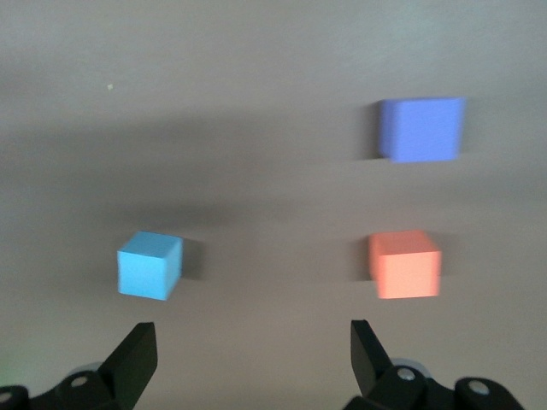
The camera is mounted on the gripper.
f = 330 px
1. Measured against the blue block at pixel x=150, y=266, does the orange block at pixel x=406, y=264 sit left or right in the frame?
right
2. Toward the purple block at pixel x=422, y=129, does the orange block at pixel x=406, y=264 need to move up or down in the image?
up
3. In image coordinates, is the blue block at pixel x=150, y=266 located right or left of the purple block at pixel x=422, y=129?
left
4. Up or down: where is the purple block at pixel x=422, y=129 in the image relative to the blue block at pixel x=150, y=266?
up
